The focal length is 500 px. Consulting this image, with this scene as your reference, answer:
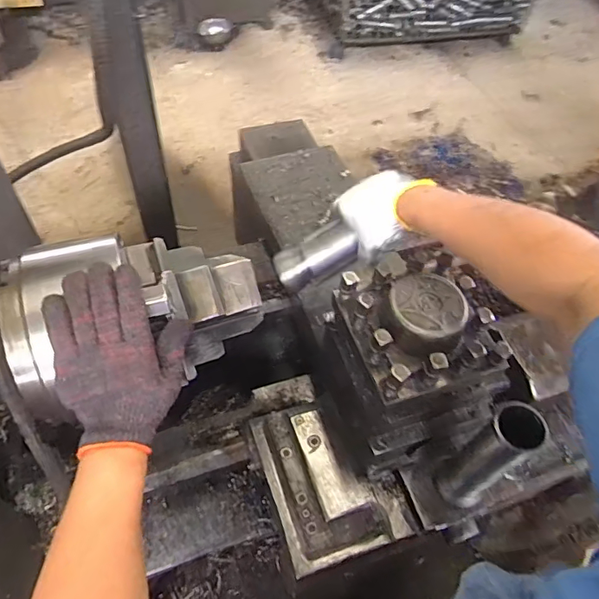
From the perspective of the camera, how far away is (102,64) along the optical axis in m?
0.845

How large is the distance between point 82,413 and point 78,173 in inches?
76.27

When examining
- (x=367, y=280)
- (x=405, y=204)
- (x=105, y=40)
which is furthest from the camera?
(x=105, y=40)

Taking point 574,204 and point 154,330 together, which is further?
point 574,204

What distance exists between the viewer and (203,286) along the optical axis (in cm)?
56.1

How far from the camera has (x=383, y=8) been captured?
243.7 cm

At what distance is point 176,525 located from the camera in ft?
2.187

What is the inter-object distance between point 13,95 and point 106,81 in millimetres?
1840

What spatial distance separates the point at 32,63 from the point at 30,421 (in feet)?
8.271

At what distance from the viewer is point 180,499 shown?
0.676 metres

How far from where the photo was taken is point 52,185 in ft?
6.727

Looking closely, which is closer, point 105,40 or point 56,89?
point 105,40

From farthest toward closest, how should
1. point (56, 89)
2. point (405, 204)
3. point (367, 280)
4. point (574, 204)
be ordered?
1. point (56, 89)
2. point (574, 204)
3. point (367, 280)
4. point (405, 204)

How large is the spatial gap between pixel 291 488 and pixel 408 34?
256.2 centimetres

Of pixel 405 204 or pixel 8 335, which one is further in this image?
pixel 405 204

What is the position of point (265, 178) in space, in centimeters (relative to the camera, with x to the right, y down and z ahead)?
(-5.8, -20.4, 84.3)

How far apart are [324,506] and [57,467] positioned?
12.10 inches

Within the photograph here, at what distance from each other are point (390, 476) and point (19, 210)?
0.798 metres

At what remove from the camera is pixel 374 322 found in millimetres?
548

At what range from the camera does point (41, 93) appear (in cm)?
233.5

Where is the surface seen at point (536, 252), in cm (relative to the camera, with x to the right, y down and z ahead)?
(19.5, -3.9, 41.1)

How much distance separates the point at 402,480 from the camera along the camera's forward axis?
0.619 meters

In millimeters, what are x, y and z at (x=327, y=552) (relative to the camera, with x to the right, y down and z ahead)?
(33, 295, 582)
